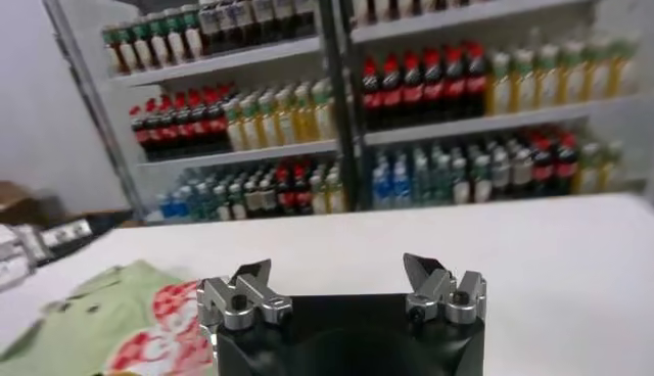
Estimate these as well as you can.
Prompt: how far is the shirt at pixel (102,319) from the spot at (185,270) in real life
(Unit: mm)
Response: 119 mm

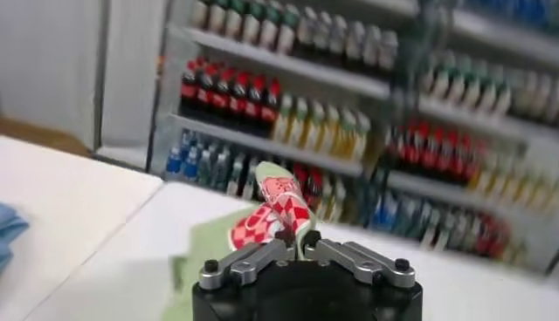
Prompt: how far is the spot at (360,66) from the spot at (399,112) in real life
(Unit: mm)
Response: 267 mm

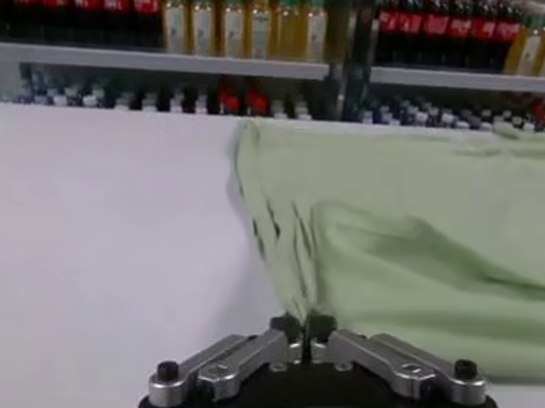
Prompt: how far is the T-shirt at pixel (493,244) from the spot at (533,318) in real life
(Unit: mm)
Response: 73 mm

